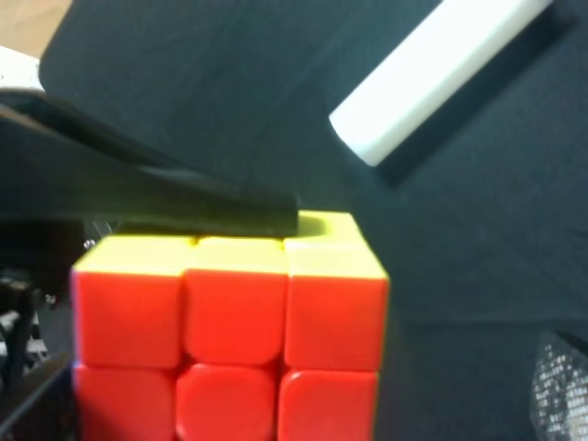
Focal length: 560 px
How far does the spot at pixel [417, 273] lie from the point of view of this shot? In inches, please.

~14.9 in

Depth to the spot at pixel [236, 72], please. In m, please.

~0.478 m

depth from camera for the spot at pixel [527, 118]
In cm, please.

~35.7 cm

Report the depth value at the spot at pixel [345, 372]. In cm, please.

~10.2 cm

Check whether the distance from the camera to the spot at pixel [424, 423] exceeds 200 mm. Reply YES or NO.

YES

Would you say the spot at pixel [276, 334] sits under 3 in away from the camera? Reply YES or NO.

NO

